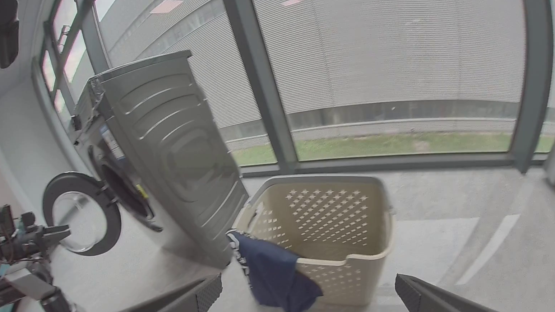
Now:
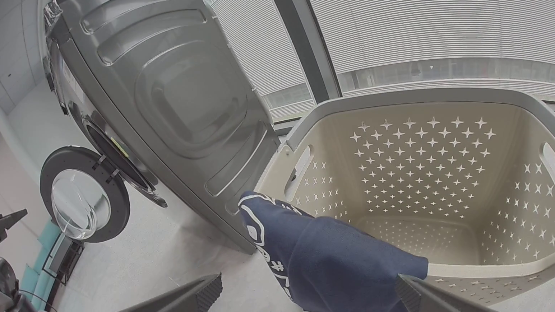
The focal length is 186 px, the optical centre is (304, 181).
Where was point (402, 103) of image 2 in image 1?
[312, 181]
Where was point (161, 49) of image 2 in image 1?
[172, 127]
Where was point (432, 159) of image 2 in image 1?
[334, 210]
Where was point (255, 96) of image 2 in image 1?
[229, 157]
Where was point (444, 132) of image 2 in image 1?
[337, 196]
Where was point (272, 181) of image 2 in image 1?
[241, 222]
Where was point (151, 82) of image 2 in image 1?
[166, 151]
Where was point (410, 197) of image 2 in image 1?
[327, 231]
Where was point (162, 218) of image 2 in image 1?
[143, 241]
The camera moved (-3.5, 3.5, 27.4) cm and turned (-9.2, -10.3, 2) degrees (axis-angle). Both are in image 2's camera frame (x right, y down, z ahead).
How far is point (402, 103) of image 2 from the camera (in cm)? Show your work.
Match in image 1: (312, 181)
Lens distortion: too large to triangulate
Depth by eye: about 26.5 cm
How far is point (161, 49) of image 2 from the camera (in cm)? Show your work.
Match in image 1: (172, 127)
Lens distortion: too large to triangulate
Depth by eye: about 28.5 cm
